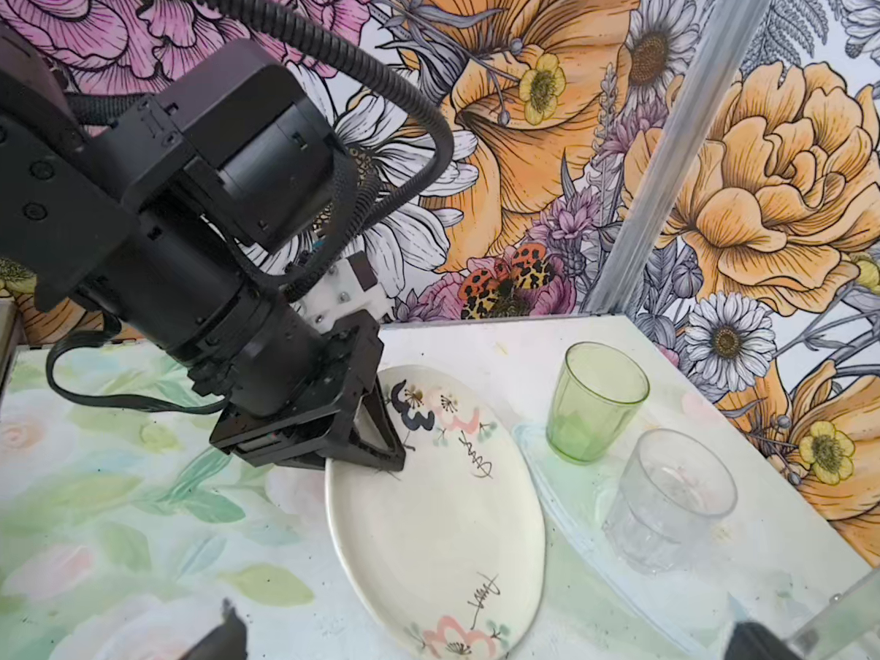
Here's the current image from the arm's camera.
Relative to the jaws, the side-to-side position of the white plate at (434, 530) is 0.03 m left.
Straight-line range from the fingertips to the green tumbler: 0.35 m.
Counting only the direction the gripper points, the white plate is ahead of the jaw tips by 0.20 m.
